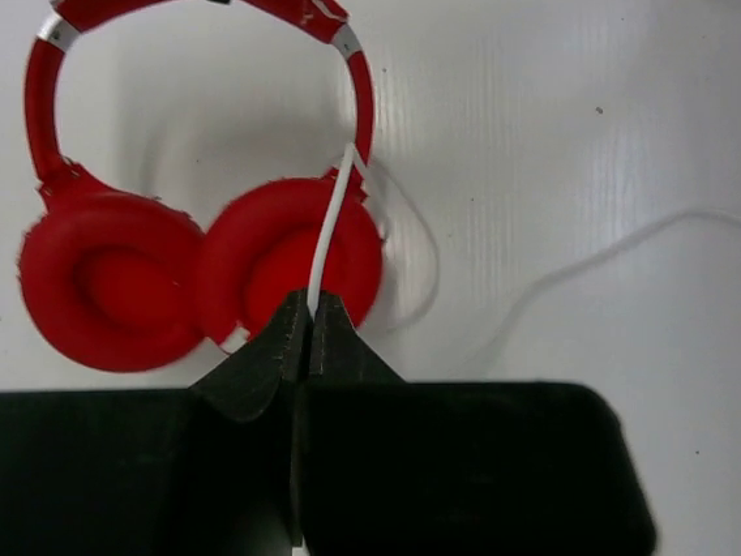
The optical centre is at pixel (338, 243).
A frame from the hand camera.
**What are the camera-frame x, y, z coordinates of the ear cup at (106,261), in mm? The axes are x right, y down, z forward.**
[-104, 8, 228]

